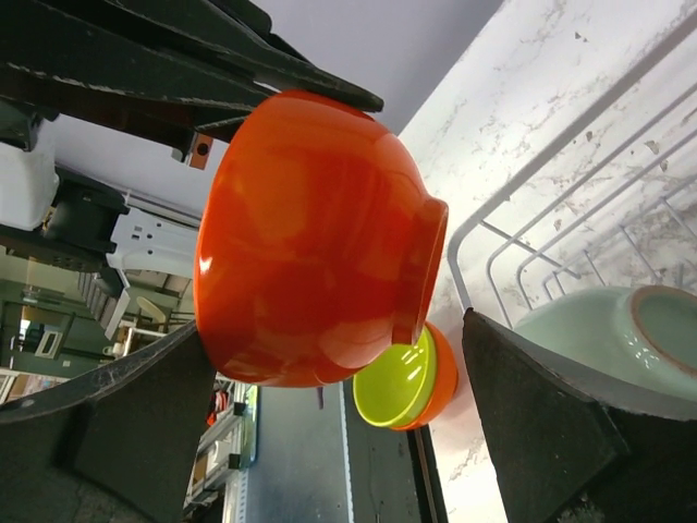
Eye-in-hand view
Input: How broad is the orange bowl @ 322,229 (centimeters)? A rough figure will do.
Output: 7 cm.
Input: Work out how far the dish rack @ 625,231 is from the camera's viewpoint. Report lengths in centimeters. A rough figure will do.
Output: 33 cm.
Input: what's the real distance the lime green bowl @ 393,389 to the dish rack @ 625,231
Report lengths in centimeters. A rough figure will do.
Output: 25 cm.
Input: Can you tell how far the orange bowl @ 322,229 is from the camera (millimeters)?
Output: 112 mm.
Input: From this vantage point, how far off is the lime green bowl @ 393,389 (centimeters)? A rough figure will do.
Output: 43 cm.
